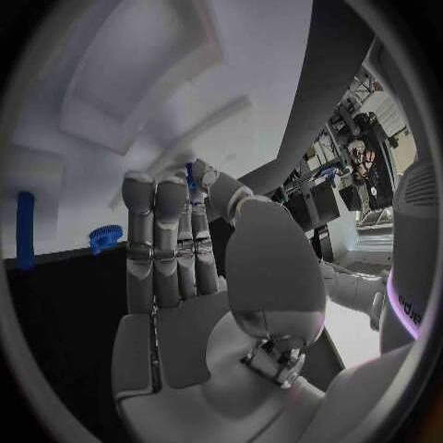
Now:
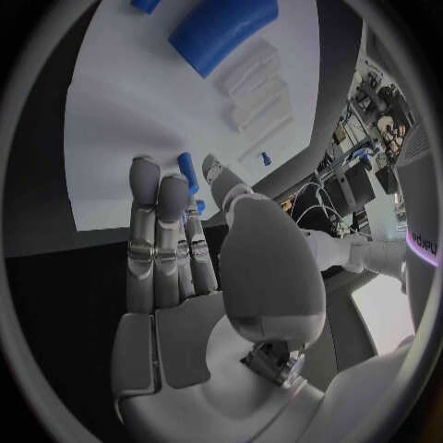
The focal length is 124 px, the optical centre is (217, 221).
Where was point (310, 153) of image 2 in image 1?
[280, 167]
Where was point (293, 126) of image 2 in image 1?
[251, 122]
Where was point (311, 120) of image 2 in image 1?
[285, 118]
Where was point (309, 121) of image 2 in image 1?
[281, 119]
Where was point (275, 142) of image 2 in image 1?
[214, 147]
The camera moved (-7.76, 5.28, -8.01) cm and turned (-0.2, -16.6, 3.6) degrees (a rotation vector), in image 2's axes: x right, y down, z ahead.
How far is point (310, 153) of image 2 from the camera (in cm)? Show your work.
In image 1: (280, 167)
Lens distortion: too large to triangulate
Depth ≈ 31.4 cm
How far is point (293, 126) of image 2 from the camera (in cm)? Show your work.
In image 1: (251, 122)
Lens distortion: too large to triangulate
Depth ≈ 17.3 cm
